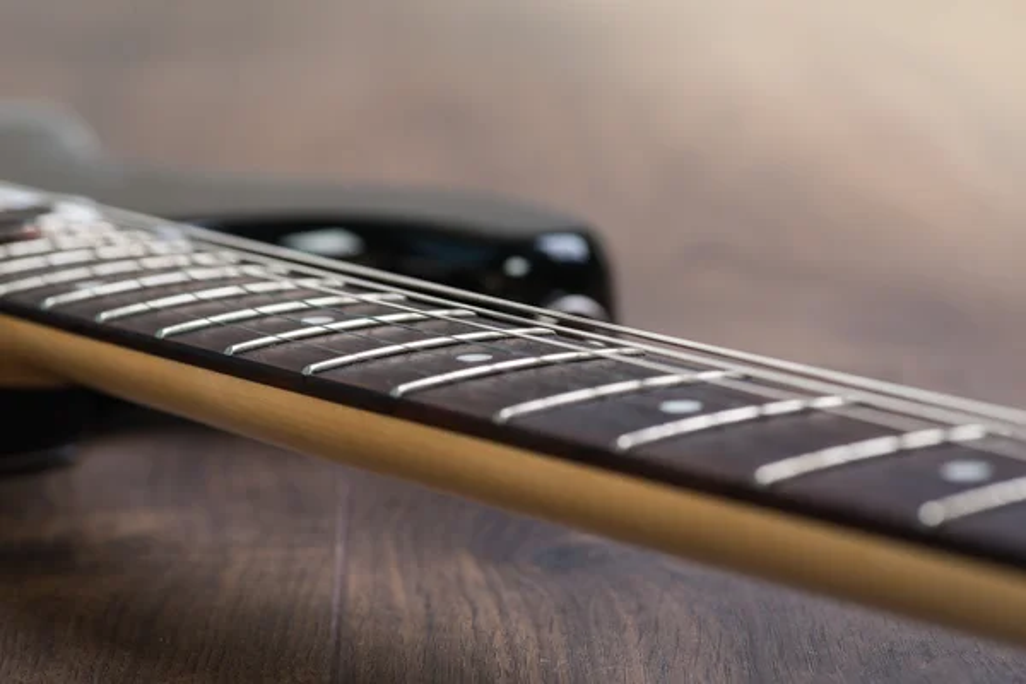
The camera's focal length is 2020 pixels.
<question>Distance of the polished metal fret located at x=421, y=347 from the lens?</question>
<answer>Maybe 34.8cm.</answer>
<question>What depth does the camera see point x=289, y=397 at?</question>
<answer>That's 33.8cm.</answer>
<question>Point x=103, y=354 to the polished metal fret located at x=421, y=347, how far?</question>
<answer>Somewhere around 6.7cm.</answer>
